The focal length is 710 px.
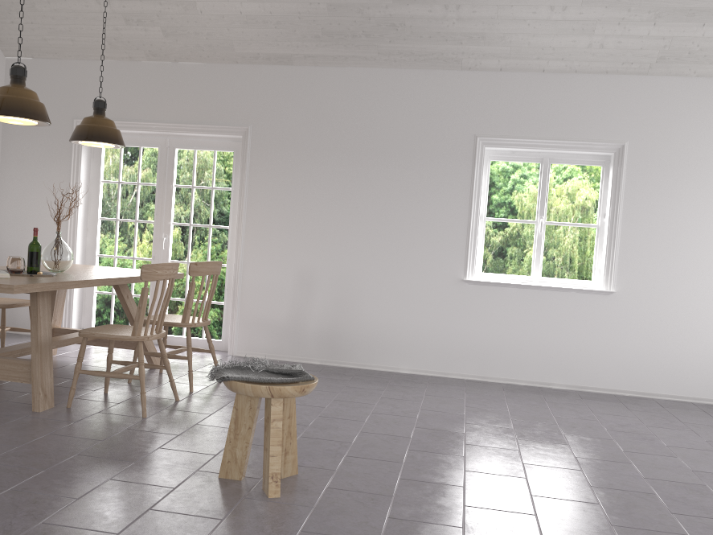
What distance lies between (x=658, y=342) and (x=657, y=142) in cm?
164

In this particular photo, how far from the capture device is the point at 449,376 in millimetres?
6193

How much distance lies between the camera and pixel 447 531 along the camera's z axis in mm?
2786

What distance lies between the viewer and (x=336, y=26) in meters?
5.93

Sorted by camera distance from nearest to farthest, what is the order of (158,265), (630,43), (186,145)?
1. (158,265)
2. (630,43)
3. (186,145)

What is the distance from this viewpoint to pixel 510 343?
20.1ft

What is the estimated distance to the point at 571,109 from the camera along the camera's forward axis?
6.00m

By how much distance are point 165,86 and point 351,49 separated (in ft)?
5.83

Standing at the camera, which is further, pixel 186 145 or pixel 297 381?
pixel 186 145

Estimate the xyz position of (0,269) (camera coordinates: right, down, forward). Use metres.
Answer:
(-2.33, 0.02, 4.61)

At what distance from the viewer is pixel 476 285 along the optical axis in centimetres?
615

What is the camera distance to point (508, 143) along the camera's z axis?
6.10m

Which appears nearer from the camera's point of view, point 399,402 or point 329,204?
point 399,402

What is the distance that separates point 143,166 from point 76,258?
1.09 meters

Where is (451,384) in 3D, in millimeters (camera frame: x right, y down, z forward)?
(777, 962, 5855)

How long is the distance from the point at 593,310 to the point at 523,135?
158cm

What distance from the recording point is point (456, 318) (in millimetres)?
6179

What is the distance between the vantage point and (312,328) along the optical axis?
6.37 meters

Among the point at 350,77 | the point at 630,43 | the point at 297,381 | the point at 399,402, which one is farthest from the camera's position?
the point at 350,77

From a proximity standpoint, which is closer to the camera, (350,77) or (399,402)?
(399,402)

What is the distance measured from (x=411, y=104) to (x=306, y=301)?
1.96 meters

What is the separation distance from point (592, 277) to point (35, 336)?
4.43 metres

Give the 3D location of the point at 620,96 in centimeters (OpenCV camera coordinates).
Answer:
(217, -141, 594)
